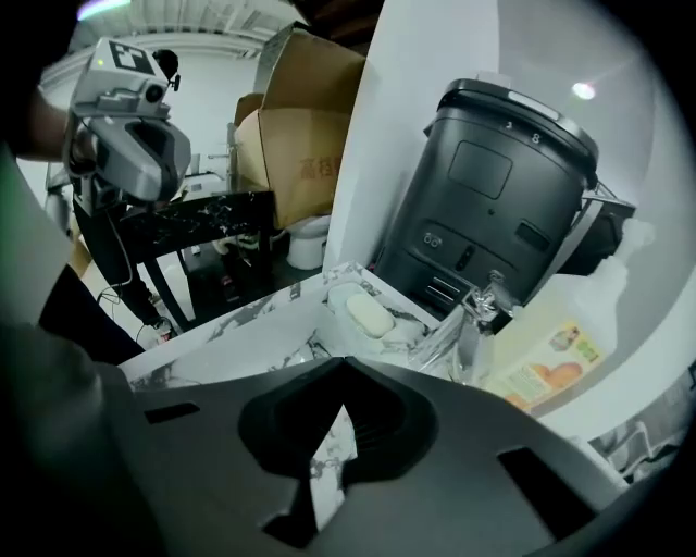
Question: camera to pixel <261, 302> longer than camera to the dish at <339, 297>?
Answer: No

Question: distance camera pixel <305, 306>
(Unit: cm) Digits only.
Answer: 26.1

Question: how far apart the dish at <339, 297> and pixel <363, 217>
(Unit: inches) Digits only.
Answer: 19.8

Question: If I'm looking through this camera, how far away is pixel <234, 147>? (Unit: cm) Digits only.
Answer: 63.5

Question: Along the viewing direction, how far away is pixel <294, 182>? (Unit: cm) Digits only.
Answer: 59.0

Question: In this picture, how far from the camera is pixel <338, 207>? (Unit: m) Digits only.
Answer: 0.634

